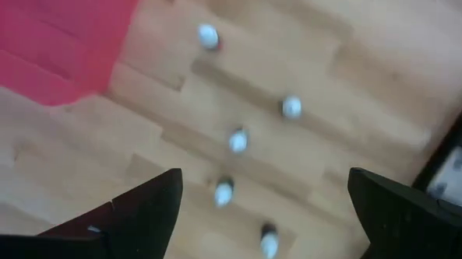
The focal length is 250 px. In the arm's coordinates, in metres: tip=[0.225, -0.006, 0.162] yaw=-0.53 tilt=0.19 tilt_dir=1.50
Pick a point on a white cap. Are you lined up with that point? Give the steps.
White cap: at (206, 31)
Spot straight below the gripper: (271, 127)
Error right in the picture ≈ -0.059 m
Error up in the picture ≈ 0.092 m
Picture right, in the arm's axes = (cos(yaw), sin(yaw)) = (cos(-0.53), sin(-0.53)) = (0.863, -0.506)
Picture up, in the arm's axes = (-sin(yaw), cos(yaw)) = (0.506, 0.863)
Move = error right × picture right + error up × picture up = -0.059 × (0.863, -0.506) + 0.092 × (0.506, 0.863) = (-0.004, 0.109) m
Goal = tip + move = (0.225, -0.006) + (-0.004, 0.109) = (0.221, 0.103) m
Distance to move = √((-0.004)² + 0.109²) = 0.109 m
Lined up (within 0.02 m)? 0.109 ≥ 0.02, so no
